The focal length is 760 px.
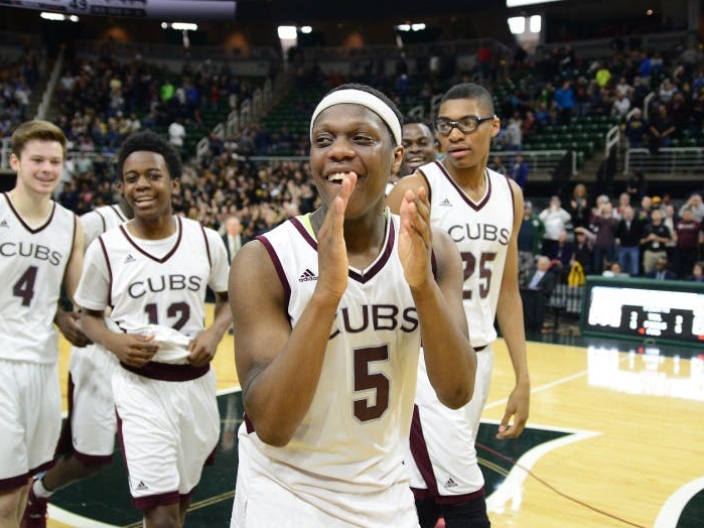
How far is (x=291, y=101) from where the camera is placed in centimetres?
2895

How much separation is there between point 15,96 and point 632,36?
21414 millimetres

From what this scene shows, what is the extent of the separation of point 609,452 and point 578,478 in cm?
76

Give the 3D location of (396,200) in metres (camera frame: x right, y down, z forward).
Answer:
(0.21, -0.30, 3.56)

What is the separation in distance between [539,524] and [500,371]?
16.3 feet

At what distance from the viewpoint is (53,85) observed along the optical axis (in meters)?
30.8

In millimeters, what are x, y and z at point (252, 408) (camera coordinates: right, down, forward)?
(-242, 352, 1849)

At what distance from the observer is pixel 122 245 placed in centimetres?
382

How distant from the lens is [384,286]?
2058 mm

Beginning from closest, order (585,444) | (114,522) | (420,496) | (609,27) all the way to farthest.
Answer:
(420,496) → (114,522) → (585,444) → (609,27)

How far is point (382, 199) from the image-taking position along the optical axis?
2.13m

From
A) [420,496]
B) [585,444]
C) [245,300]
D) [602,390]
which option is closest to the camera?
[245,300]

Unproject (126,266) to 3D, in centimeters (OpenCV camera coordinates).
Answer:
(-111, 1, 378)

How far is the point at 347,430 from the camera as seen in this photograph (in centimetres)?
203

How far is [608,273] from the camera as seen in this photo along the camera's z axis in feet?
43.6

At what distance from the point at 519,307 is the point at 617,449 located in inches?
118

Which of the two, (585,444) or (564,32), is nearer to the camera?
(585,444)

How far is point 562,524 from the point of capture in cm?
466

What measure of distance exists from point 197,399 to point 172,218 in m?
0.96

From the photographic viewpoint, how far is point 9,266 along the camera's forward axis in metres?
3.86

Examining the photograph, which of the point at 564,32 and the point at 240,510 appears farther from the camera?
the point at 564,32

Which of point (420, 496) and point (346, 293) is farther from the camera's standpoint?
point (420, 496)

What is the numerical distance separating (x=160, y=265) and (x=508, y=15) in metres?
27.1
